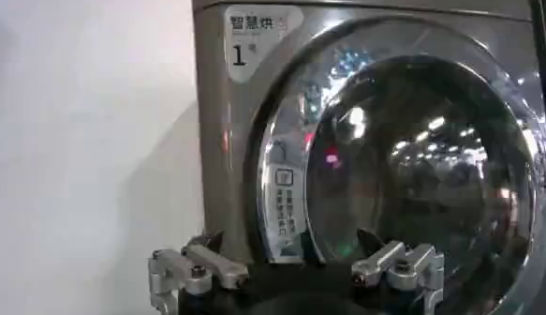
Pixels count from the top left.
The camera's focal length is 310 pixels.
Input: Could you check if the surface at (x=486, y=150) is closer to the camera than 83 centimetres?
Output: Yes.
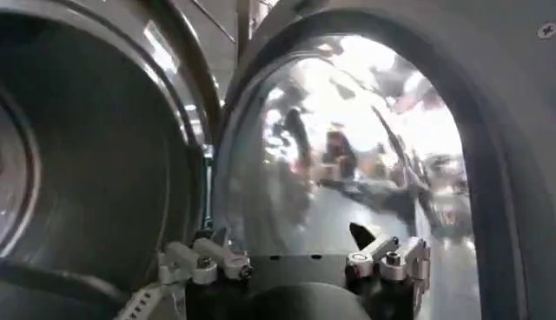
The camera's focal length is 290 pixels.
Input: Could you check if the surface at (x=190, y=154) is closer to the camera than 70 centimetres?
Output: Yes.
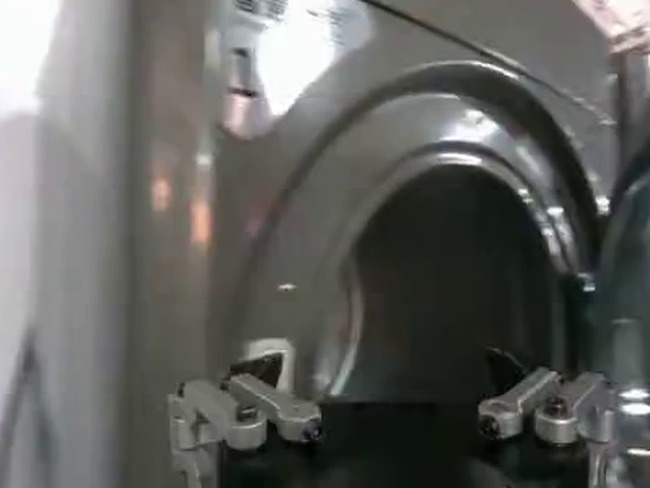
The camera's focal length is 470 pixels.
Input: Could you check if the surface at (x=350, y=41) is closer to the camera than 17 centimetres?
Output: No.
